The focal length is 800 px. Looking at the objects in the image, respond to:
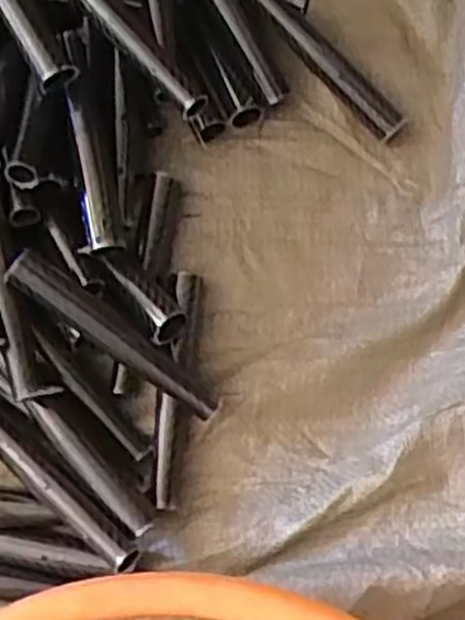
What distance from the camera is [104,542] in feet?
1.542

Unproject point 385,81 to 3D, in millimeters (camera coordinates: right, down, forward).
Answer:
(108, -162, 553)

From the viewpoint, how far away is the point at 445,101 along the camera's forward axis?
0.552m

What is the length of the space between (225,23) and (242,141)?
0.080m

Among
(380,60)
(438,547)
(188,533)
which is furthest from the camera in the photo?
(380,60)

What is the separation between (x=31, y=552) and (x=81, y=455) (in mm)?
67

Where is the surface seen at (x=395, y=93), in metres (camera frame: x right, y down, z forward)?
(0.115, -0.153, 0.552)

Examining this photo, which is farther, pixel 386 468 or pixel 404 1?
pixel 404 1

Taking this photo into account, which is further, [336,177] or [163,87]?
[336,177]

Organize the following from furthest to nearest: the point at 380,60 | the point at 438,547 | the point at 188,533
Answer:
the point at 380,60 → the point at 188,533 → the point at 438,547

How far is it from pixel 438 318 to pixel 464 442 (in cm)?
8.7

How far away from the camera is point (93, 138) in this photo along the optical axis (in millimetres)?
512

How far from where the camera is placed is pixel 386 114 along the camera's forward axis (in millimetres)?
541

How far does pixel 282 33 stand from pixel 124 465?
0.993 feet

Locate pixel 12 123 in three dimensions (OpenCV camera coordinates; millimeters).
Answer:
(-138, -118, 512)

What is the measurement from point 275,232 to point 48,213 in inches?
5.88

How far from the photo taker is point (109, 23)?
0.494m

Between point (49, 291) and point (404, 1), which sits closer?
point (49, 291)

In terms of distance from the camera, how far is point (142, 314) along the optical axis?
1.651ft

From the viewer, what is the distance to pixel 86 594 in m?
0.392

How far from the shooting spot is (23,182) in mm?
489

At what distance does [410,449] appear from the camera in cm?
46.5

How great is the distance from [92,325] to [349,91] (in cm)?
23.2
